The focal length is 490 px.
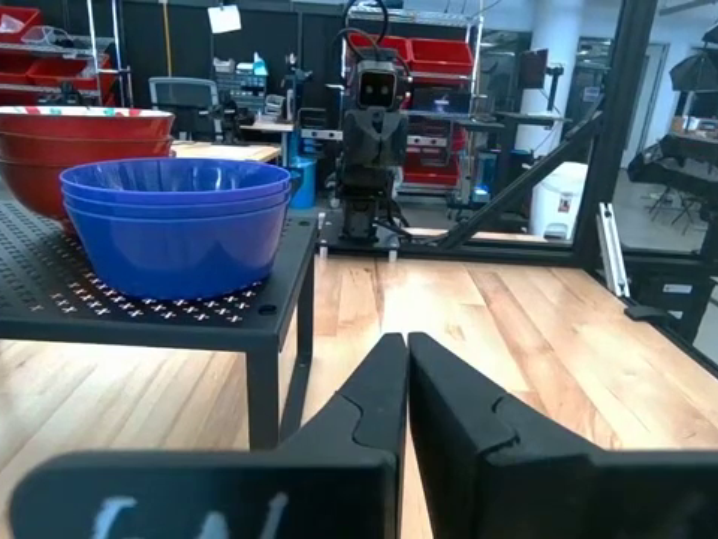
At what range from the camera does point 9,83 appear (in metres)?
3.223

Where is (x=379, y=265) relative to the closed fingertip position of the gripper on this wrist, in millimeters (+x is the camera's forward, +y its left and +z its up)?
(632, -19, 26)

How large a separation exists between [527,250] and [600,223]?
0.118 m

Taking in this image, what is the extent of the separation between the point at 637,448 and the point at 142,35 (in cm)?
378.8

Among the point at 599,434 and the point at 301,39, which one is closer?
the point at 599,434

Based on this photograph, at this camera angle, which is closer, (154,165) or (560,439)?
(560,439)

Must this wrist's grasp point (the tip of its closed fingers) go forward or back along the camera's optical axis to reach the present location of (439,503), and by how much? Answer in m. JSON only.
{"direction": "back", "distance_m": 0.033}

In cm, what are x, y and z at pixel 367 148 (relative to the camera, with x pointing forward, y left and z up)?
(55.9, -0.9, 13.8)

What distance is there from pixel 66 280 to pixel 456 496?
0.275 meters

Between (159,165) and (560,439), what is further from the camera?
(159,165)

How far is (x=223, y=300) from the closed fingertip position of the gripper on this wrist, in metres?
0.173

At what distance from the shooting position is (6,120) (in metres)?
0.300

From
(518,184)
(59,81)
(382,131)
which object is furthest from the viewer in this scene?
(59,81)

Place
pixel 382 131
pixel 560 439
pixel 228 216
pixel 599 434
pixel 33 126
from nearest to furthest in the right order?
pixel 560 439 → pixel 228 216 → pixel 33 126 → pixel 599 434 → pixel 382 131

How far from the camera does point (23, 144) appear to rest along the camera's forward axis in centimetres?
30.3

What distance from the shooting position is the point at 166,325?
0.230 metres

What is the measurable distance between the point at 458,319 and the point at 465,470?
0.529 m

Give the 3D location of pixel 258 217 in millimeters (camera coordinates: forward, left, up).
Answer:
(252, 52, 27)

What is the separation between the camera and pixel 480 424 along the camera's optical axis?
64 mm

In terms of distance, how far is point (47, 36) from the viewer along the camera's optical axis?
10.260 ft

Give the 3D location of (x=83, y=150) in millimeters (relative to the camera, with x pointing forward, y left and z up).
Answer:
(305, 174, 75)

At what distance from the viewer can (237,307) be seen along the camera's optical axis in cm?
25.4

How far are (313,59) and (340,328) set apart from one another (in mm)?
3475

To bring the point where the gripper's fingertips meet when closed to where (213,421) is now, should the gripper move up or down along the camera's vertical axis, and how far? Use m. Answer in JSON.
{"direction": "down", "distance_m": 0.099}

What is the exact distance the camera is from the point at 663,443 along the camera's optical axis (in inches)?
15.10

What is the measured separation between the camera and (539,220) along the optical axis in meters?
4.341

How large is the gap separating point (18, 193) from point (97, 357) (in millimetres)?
182
